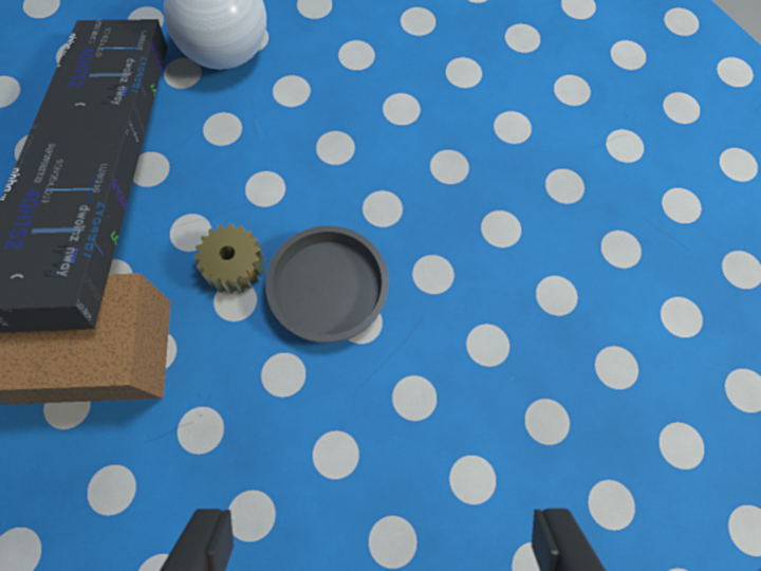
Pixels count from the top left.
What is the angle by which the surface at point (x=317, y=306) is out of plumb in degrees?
90 deg

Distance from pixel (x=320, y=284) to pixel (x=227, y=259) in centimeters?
6.2cm

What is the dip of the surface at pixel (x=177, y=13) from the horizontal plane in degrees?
51 deg

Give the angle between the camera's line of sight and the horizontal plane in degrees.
71 deg

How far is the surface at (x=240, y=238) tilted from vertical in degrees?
90 deg

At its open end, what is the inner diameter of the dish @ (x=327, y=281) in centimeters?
6.6cm

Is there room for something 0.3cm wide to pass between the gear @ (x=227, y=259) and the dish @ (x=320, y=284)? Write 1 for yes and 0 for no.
1

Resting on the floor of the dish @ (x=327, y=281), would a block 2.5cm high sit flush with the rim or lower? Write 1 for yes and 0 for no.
0

